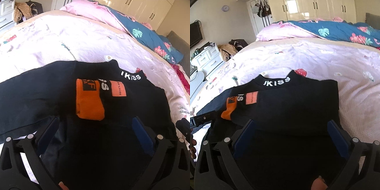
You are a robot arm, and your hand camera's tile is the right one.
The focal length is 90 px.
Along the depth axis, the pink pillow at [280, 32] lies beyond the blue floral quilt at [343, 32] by 13.3 in.
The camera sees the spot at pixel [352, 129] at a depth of 5.5 in.
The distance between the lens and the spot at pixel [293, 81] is 11.2 in.
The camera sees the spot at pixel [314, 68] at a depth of 13.1 in.
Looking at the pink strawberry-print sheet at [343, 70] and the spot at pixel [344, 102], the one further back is the pink strawberry-print sheet at [343, 70].
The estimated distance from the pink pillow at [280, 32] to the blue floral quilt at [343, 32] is 28.2 in.
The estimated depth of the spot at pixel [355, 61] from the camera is 12.4 in.
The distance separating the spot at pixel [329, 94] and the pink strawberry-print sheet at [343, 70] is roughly 6.7 in.
